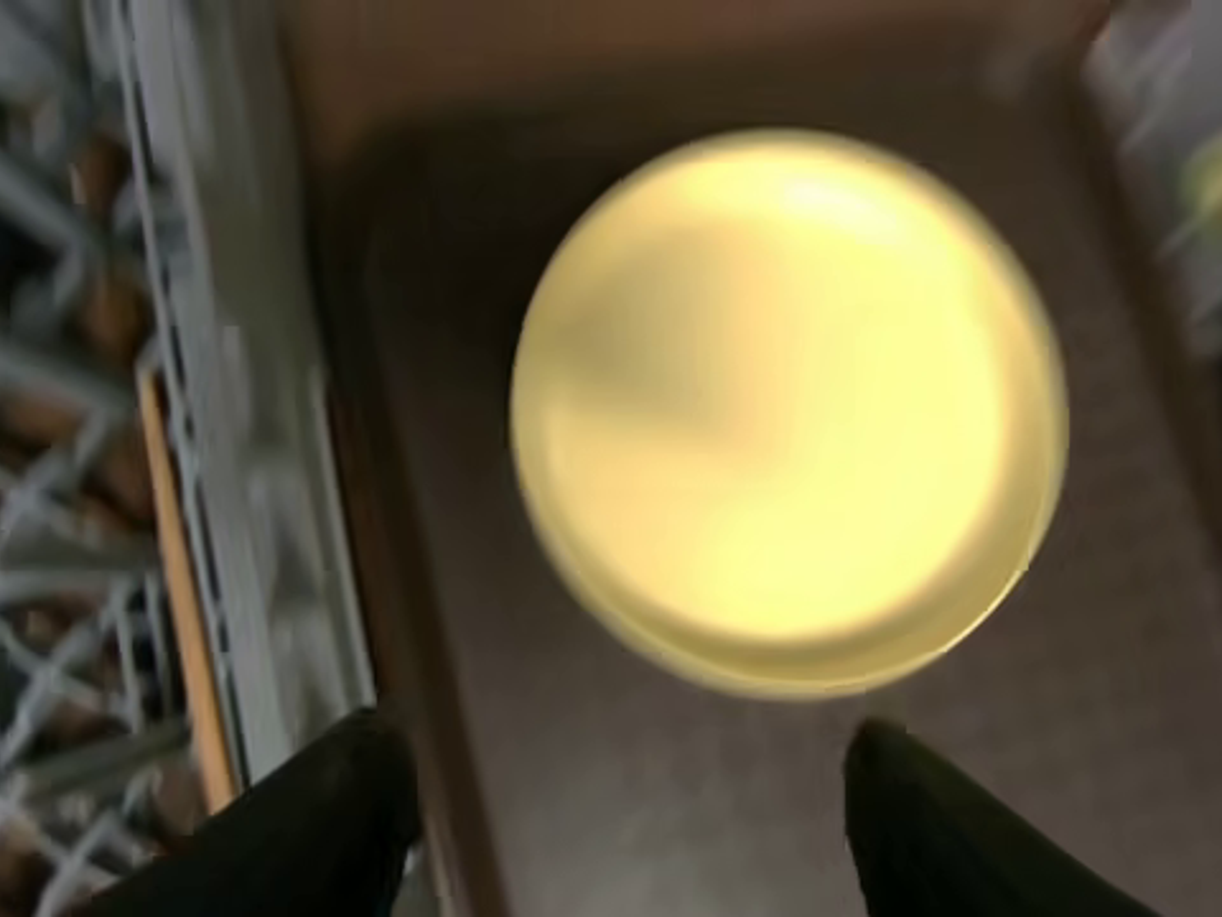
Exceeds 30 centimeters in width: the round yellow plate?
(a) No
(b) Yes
(a)

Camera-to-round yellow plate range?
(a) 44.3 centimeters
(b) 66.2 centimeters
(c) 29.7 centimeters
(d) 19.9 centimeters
(c)

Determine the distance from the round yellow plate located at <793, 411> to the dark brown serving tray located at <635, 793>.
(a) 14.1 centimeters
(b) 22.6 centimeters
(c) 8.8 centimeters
(a)

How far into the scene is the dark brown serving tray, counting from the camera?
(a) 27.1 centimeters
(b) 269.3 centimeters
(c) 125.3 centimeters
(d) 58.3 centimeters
(a)

